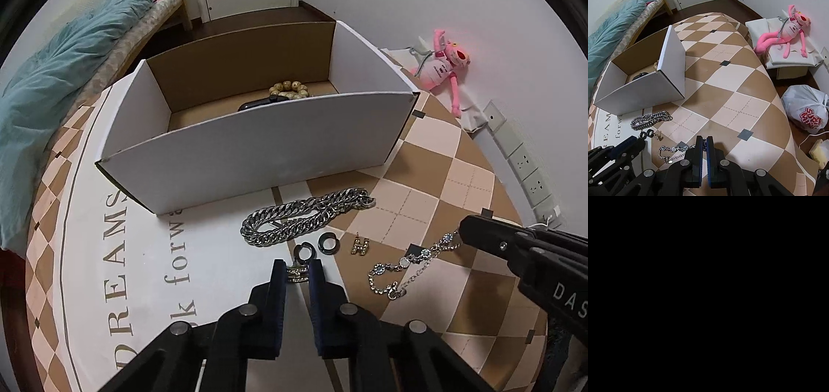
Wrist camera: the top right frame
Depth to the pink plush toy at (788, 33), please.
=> 464 mm.
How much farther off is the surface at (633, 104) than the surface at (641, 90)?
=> 31 mm.
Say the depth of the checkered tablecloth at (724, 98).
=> 162 mm.
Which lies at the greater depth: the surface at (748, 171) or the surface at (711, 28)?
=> The surface at (711, 28).
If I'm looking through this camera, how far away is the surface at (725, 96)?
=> 163 mm.
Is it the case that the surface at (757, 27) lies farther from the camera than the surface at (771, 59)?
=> Yes.
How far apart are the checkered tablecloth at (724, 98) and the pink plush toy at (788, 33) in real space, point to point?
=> 640 mm.
